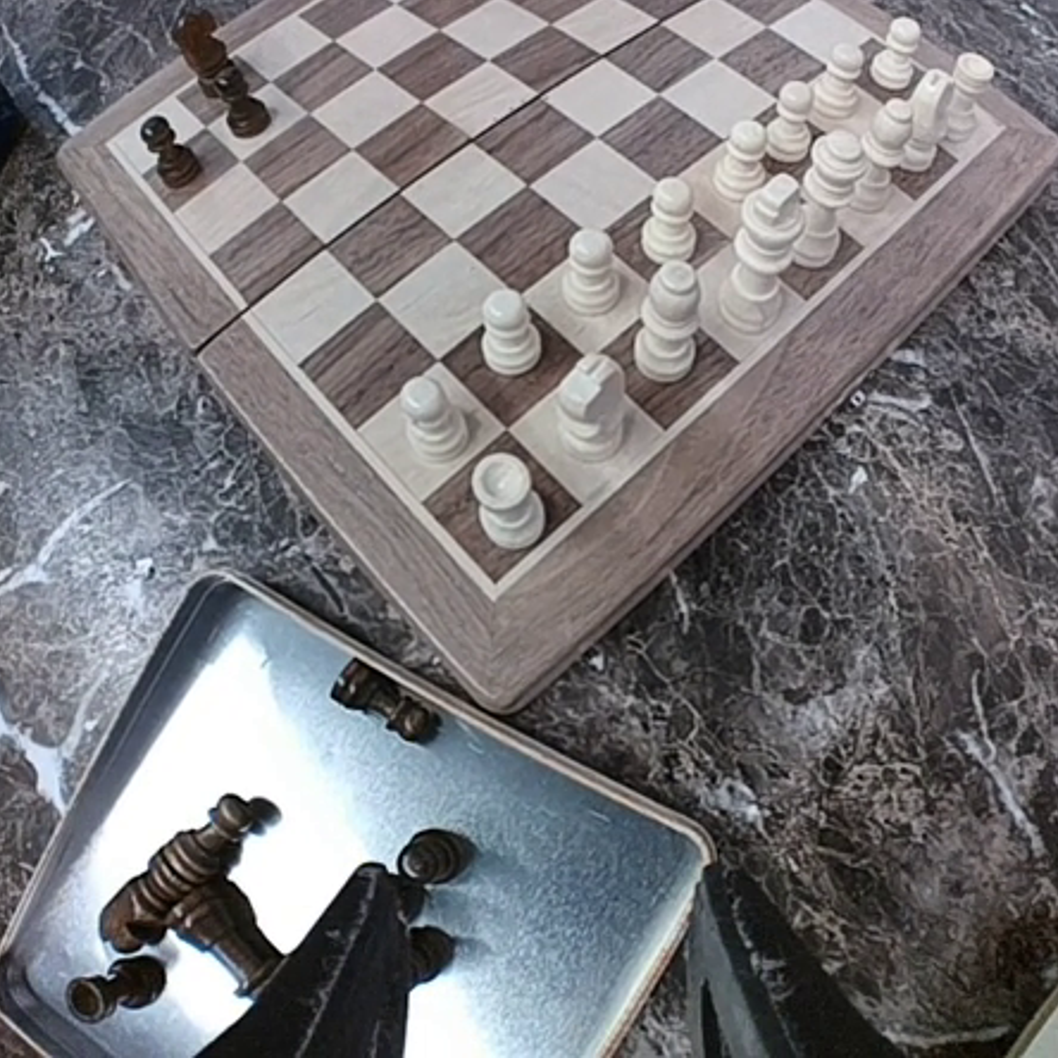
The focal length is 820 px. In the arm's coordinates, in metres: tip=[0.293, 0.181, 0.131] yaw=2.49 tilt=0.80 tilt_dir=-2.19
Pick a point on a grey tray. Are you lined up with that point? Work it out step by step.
Grey tray: pixel (563, 916)
Spot straight below the gripper: (566, 838)
Error right in the image ≈ -0.001 m
Error up in the image ≈ -0.022 m
Image right, in the arm's axes = (cos(yaw), sin(yaw)) = (cos(2.49), sin(2.49)) = (-0.795, 0.606)
Image up, in the arm's axes = (-sin(yaw), cos(yaw)) = (-0.606, -0.795)
Move = error right × image right + error up × image up = -0.001 × (-0.795, 0.606) + (-0.022) × (-0.606, -0.795) = (0.014, 0.017) m
New position = tip + move = (0.293, 0.181) + (0.014, 0.017) = (0.307, 0.198) m
Distance to move = √(0.014² + 0.017²) = 0.022 m
Lined up (within 0.02 m)? 0.022 ≥ 0.02, so no
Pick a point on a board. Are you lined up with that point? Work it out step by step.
Board: pixel (475, 110)
Spot straight below the gripper: (566, 838)
Error right in the image ≈ -0.028 m
Error up in the image ≈ 0.230 m
Image right, in the arm's axes = (cos(yaw), sin(yaw)) = (cos(2.49), sin(2.49)) = (-0.795, 0.606)
Image up, in the arm's axes = (-sin(yaw), cos(yaw)) = (-0.606, -0.795)
Move = error right × image right + error up × image up = -0.028 × (-0.795, 0.606) + 0.230 × (-0.606, -0.795) = (-0.117, -0.200) m
New position = tip + move = (0.293, 0.181) + (-0.117, -0.200) = (0.176, -0.019) m
Distance to move = √((-0.117)² + (-0.200)²) = 0.232 m
Lined up (within 0.02 m)? 0.232 ≥ 0.02, so no
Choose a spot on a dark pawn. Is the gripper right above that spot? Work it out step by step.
Dark pawn: pixel (177, 165)
Spot straight below the gripper: (566, 838)
Error right in the image ≈ -0.134 m
Error up in the image ≈ 0.211 m
Image right, in the arm's axes = (cos(yaw), sin(yaw)) = (cos(2.49), sin(2.49)) = (-0.795, 0.606)
Image up, in the arm's axes = (-sin(yaw), cos(yaw)) = (-0.606, -0.795)
Move = error right × image right + error up × image up = -0.134 × (-0.795, 0.606) + 0.211 × (-0.606, -0.795) = (-0.021, -0.249) m
New position = tip + move = (0.293, 0.181) + (-0.021, -0.249) = (0.272, -0.068) m
Distance to move = √((-0.021)² + (-0.249)²) = 0.250 m
Lined up (within 0.02 m)? 0.250 ≥ 0.02, so no
